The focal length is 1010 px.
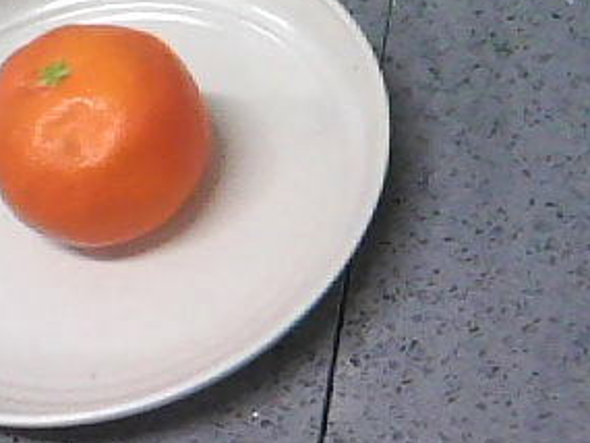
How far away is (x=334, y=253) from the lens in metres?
0.296

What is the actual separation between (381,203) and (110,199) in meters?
0.089

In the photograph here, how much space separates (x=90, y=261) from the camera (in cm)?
32.7

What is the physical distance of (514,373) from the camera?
28.5 cm

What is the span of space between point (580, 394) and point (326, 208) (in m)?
0.095

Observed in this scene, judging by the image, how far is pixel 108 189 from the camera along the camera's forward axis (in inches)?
11.46

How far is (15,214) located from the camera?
310mm

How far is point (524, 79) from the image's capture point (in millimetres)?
349

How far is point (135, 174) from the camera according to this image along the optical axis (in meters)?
0.293

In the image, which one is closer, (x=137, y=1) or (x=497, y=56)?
(x=497, y=56)

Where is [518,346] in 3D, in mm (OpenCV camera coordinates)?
(64, 36, 290)

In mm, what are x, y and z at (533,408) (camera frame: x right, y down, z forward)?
(65, 52, 279)

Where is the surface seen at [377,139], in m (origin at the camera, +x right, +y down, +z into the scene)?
(0.025, -0.025, 0.310)

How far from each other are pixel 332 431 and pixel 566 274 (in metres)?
0.085

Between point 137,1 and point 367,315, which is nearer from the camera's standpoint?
point 367,315

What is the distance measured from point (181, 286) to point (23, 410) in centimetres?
6.4

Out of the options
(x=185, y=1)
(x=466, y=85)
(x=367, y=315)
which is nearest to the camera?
(x=367, y=315)

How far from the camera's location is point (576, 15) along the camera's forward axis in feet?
1.188

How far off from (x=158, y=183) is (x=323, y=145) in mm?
63

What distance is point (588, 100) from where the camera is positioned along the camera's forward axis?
340mm

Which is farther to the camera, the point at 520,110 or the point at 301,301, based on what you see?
the point at 520,110

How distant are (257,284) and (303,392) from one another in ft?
0.126

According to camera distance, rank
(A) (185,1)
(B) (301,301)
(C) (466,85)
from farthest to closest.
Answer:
(A) (185,1) > (C) (466,85) > (B) (301,301)
